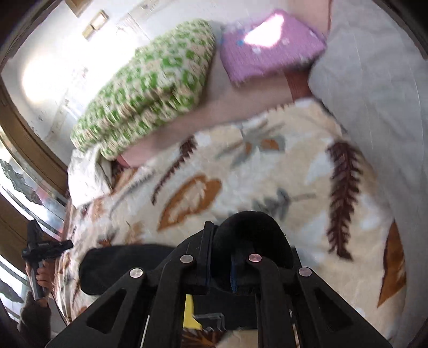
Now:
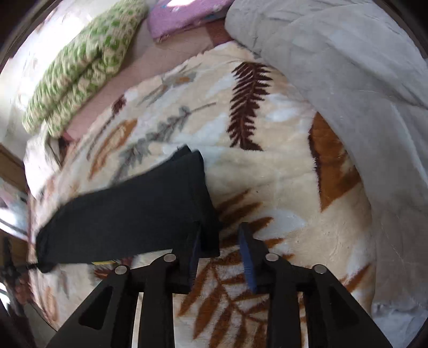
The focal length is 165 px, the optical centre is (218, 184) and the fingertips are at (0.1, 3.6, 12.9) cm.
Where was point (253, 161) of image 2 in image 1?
[345, 270]
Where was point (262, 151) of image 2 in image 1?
[352, 260]
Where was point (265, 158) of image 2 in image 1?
[354, 268]
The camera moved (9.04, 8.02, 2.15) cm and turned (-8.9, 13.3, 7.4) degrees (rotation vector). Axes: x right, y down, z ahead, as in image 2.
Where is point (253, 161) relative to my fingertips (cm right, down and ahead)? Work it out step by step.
In image 1: (345, 270)
Lens distortion: too large to triangulate
Depth ~ 15.3 cm
Right of the camera = (x - centre x) * depth / focal length = (253 - 218) * 15.3 / 165 = 3.2 cm
Down from the camera = (y - centre y) * depth / focal length = (161 - 184) * 15.3 / 165 = -2.1 cm
Offset = (right, down, depth) - fingertips = (3.2, -2.1, 15.3) - (0.1, 3.6, 12.9) = (3.1, -5.7, 2.4) cm
Between the fingers? no
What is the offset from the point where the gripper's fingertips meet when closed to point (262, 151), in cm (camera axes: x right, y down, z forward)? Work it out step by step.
In image 1: (352, 260)
Lens distortion: too large to triangulate
Depth ~ 15.5 cm
Right of the camera ~ 4.3 cm
Down from the camera ~ -3.3 cm
Offset = (right, down, depth) - fingertips = (4.3, -3.3, 15.5) - (0.1, 3.6, 12.9) = (4.2, -6.9, 2.6) cm
Between the fingers? no
